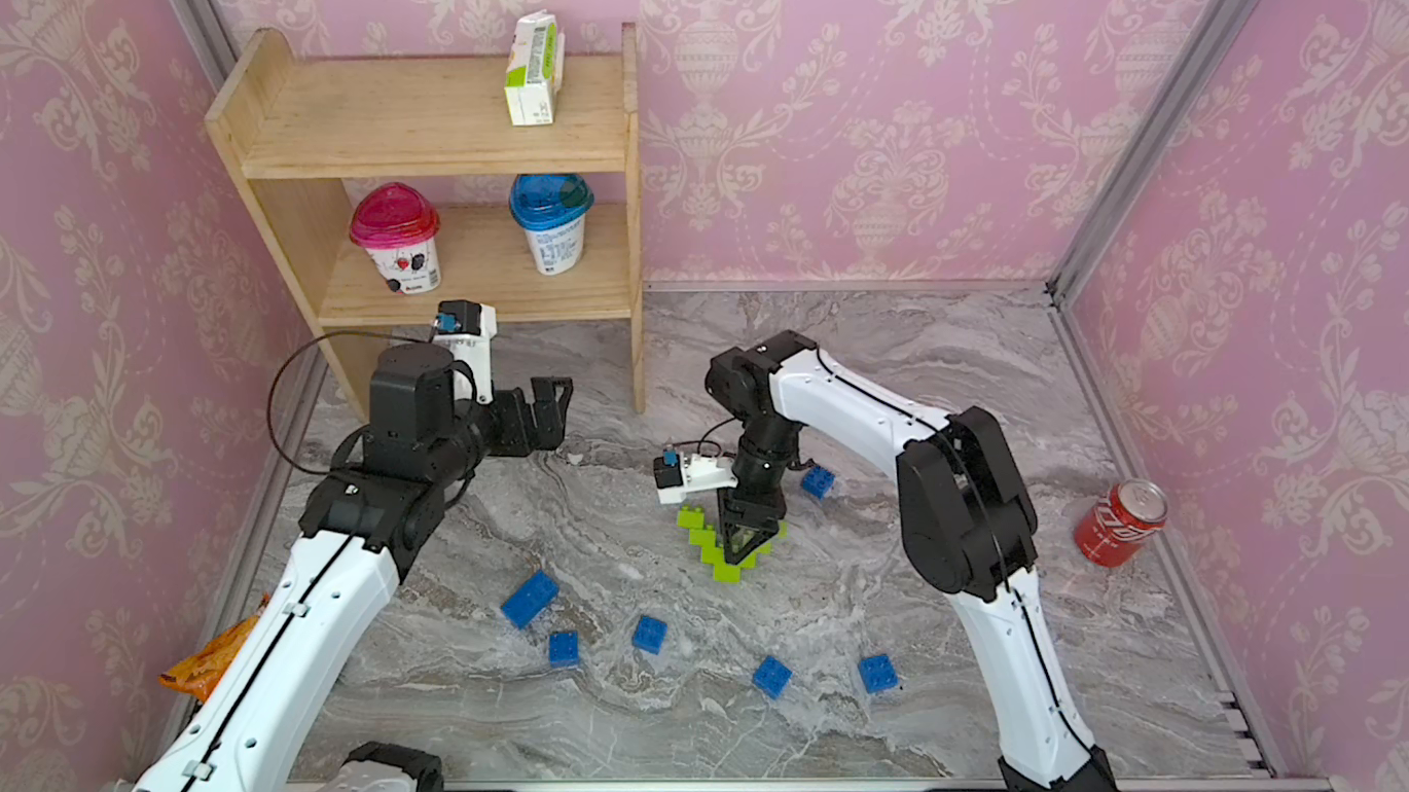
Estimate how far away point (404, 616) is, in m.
0.896
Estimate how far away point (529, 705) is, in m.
0.834
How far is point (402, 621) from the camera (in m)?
0.894
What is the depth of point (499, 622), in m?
0.891
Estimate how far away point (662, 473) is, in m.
0.851
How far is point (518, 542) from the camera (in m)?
0.954
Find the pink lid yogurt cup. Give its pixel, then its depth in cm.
(397, 222), 84.7 cm
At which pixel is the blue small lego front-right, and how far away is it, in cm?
(879, 675), 83.5 cm
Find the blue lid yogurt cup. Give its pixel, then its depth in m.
(554, 207), 0.878 m
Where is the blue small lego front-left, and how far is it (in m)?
(563, 647), 0.855 m
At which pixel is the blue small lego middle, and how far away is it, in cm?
(650, 634), 86.3 cm
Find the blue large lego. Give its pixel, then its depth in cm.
(538, 589), 90.0 cm
